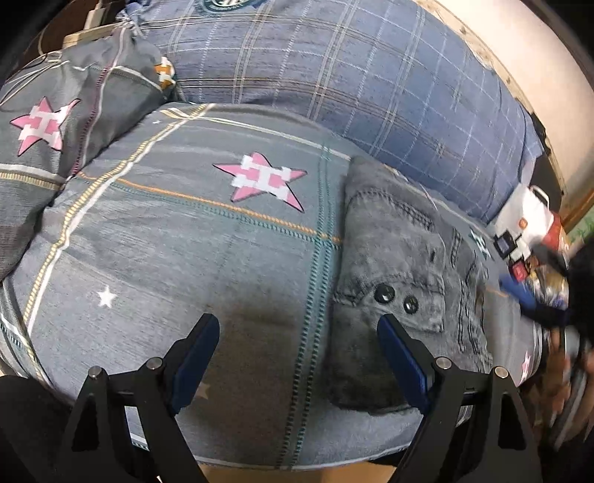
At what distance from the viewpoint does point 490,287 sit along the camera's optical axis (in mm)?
304

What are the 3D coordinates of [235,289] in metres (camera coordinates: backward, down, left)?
(-0.162, 0.026, 0.044)

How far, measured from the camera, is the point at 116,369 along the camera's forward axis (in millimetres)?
104

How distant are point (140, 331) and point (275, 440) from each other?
0.121 m

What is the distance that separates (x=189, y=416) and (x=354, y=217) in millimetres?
198

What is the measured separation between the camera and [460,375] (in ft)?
0.194

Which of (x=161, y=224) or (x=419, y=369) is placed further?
(x=161, y=224)

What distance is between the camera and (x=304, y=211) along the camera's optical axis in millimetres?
229

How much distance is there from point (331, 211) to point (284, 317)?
131 millimetres

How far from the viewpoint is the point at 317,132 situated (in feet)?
1.308

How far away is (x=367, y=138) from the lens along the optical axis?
0.437 m

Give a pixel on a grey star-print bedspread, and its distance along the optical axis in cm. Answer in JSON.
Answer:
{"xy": [178, 245], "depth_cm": 16.5}

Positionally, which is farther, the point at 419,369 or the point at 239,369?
the point at 239,369

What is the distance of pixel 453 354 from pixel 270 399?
5.83 inches

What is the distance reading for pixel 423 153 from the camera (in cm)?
44.7

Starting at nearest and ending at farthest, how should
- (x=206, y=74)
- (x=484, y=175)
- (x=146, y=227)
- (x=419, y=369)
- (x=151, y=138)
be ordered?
(x=419, y=369) < (x=146, y=227) < (x=151, y=138) < (x=206, y=74) < (x=484, y=175)

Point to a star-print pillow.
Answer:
[62,123]

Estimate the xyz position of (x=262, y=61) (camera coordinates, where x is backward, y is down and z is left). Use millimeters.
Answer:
(-317, -370, 64)

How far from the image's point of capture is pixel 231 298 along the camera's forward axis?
0.158 metres

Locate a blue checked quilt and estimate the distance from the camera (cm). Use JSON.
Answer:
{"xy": [371, 81], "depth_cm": 35.0}
